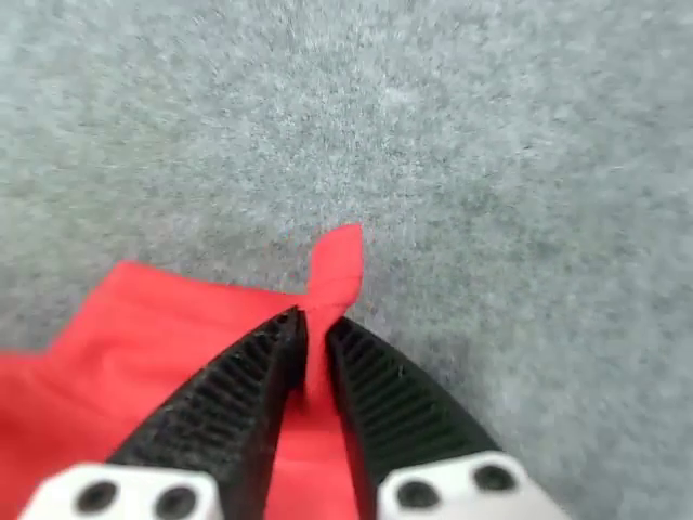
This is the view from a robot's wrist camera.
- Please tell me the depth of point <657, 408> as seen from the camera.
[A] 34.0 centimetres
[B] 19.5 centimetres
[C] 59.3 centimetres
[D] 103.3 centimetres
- [B] 19.5 centimetres
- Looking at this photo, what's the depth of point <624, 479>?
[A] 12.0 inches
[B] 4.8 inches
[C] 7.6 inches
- [C] 7.6 inches
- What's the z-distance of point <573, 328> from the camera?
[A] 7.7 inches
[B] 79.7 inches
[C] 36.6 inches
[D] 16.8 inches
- [A] 7.7 inches
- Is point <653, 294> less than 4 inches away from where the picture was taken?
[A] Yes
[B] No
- [B] No
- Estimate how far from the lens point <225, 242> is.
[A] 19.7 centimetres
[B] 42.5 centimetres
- [A] 19.7 centimetres
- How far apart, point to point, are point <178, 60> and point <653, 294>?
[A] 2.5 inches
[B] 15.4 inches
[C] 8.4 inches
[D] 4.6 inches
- [C] 8.4 inches
